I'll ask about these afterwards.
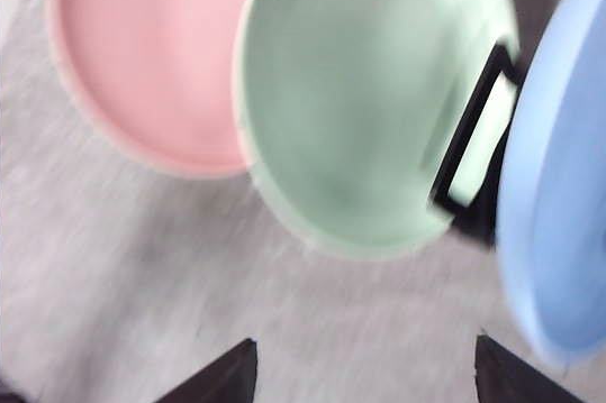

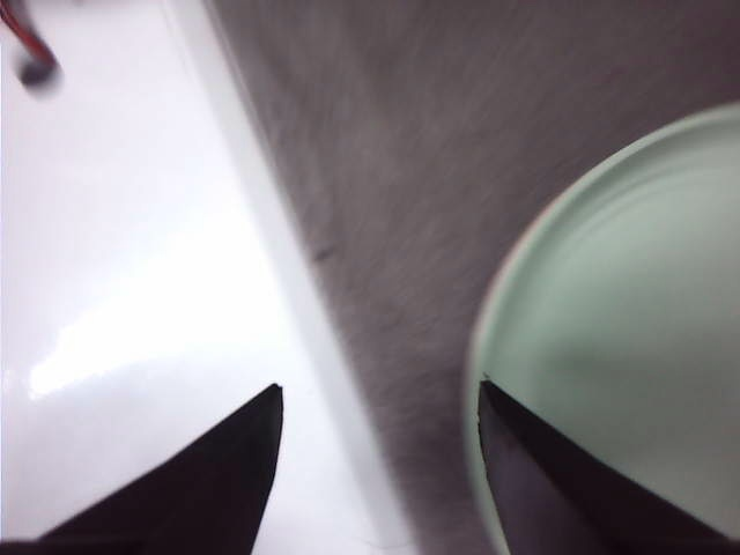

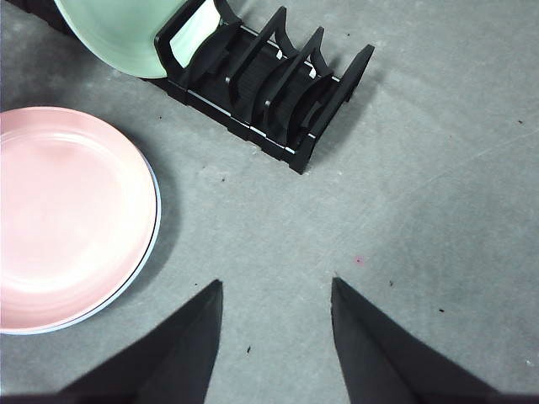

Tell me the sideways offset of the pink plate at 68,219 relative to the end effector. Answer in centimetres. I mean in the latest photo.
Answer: 19.6cm left
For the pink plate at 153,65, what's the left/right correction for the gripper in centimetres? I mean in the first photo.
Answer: 15.6cm left
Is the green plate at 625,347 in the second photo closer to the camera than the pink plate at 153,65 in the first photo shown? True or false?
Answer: True
